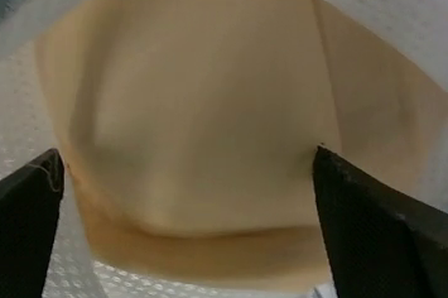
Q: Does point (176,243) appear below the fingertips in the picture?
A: Yes.
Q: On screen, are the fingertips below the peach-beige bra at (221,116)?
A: Yes.
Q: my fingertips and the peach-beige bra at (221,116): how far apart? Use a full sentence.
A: Right now, the peach-beige bra at (221,116) is 0.8 inches from the gripper tips.
